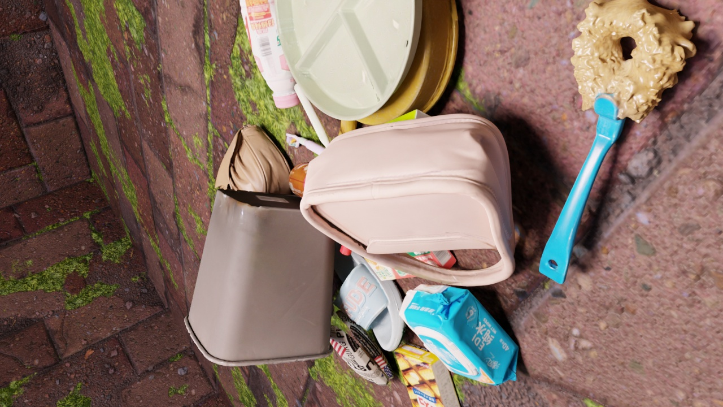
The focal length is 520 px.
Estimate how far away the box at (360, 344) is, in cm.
85.7
